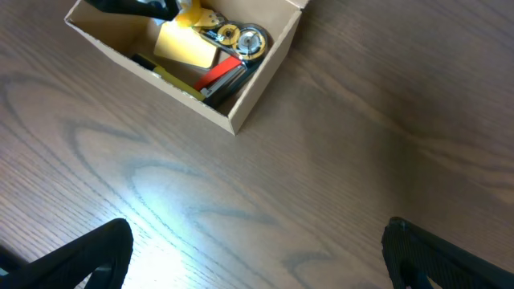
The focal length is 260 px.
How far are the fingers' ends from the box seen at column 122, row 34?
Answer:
Something like 32.5 cm.
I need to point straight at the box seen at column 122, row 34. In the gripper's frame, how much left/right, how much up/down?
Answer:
In the gripper's frame, pointing the fingers straight at the box seen at column 122, row 34 calls for a shift of 16.5 cm to the left and 6.1 cm up.
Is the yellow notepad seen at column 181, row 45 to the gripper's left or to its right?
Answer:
Left, I think.
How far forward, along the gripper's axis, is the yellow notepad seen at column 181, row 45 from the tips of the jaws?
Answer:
It's 28.7 cm.
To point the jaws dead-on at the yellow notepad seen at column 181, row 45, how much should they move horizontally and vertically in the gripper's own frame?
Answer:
The gripper should go 9.7 cm to the left and 4.7 cm up.
